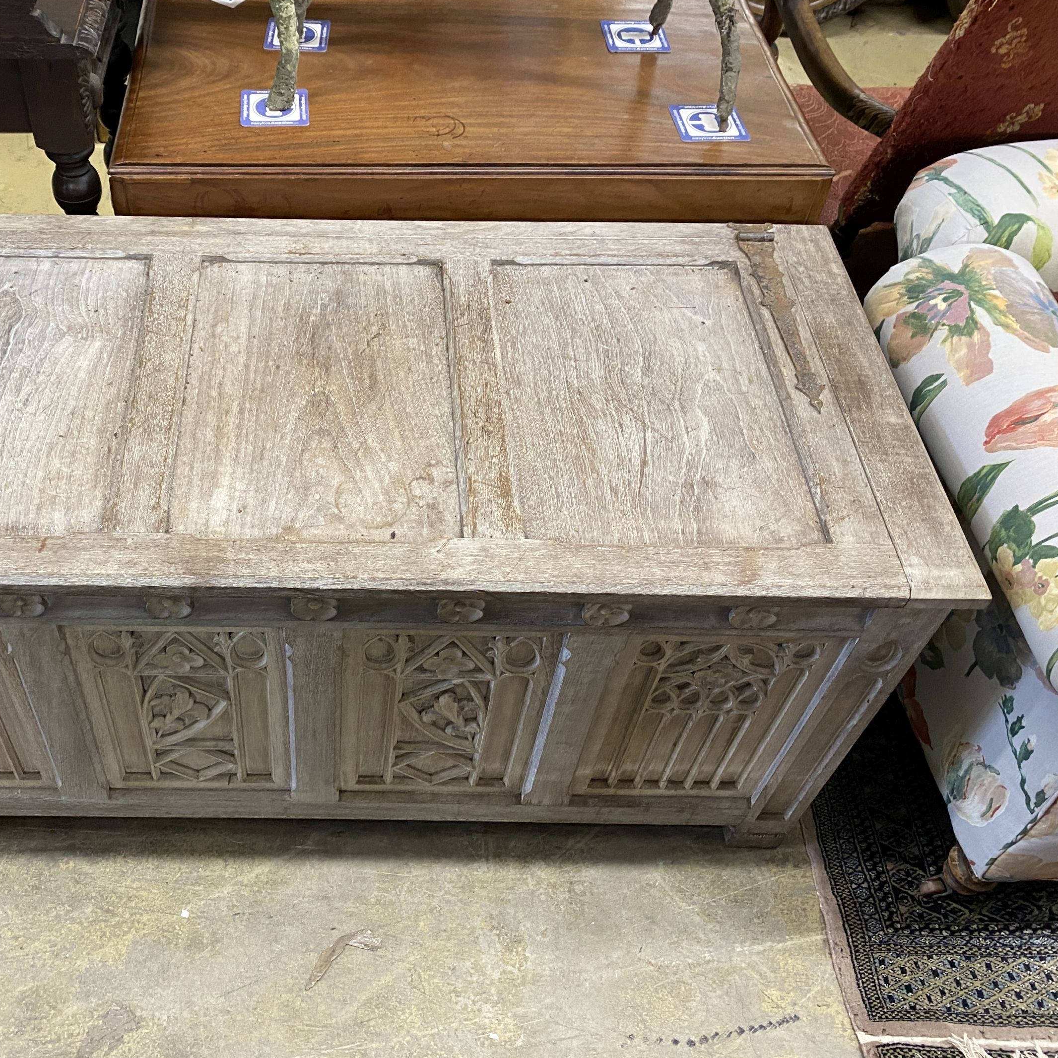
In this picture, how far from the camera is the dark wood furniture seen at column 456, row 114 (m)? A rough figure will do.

1.8

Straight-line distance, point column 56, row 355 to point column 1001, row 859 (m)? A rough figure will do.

1.2

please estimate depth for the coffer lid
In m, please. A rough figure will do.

1.5

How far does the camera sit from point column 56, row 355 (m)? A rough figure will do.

1.5

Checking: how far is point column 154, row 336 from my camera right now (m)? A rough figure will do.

1.6

